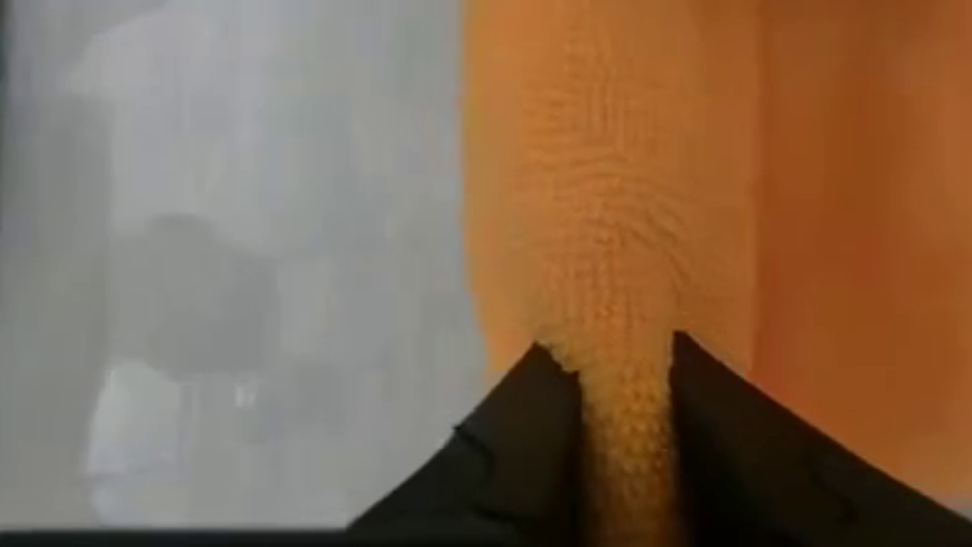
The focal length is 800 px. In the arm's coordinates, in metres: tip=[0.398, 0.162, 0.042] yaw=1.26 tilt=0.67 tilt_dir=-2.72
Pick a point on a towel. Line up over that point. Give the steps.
Towel: pixel (602, 283)
Spot straight below the gripper: (705, 351)
Error right in the image ≈ 0.005 m, ignoring height (the point only appears left of the landing spot because of the viewpoint)
Error up in the image ≈ 0.009 m
Image right, in the arm's axes = (cos(yaw), sin(yaw)) = (cos(1.26), sin(1.26)) = (0.306, 0.952)
Image up, in the arm's axes = (-sin(yaw), cos(yaw)) = (-0.952, 0.306)
Move = error right × image right + error up × image up = 0.005 × (0.306, 0.952) + 0.009 × (-0.952, 0.306) = (-0.007, 0.008) m
Target = tip + move = (0.398, 0.162) + (-0.007, 0.008) = (0.391, 0.170) m
Length of the move = √((-0.007)² + 0.008²) = 0.011 m
Lined up to begin with (within 0.02 m)? 0.011 < 0.02, so yes
